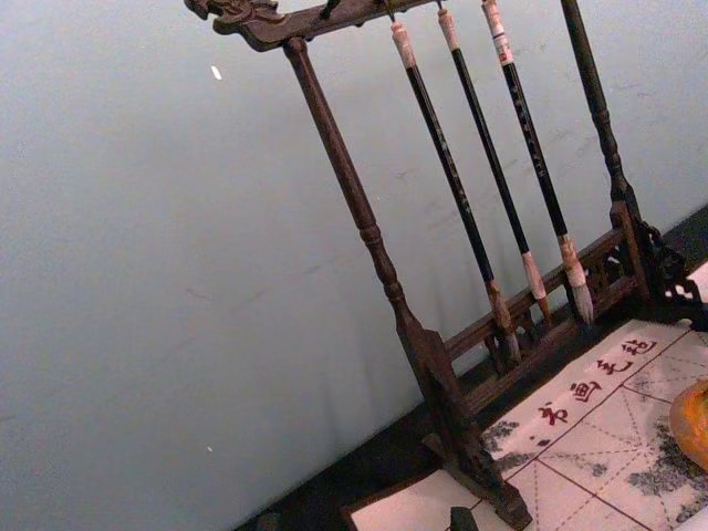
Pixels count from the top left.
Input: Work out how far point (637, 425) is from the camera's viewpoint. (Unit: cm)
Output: 25.0 cm
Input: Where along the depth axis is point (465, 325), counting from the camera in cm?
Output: 44.7 cm
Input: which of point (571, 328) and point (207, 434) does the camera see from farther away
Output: point (207, 434)
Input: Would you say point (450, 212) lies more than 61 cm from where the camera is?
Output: no
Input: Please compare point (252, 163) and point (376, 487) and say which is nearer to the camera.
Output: point (376, 487)
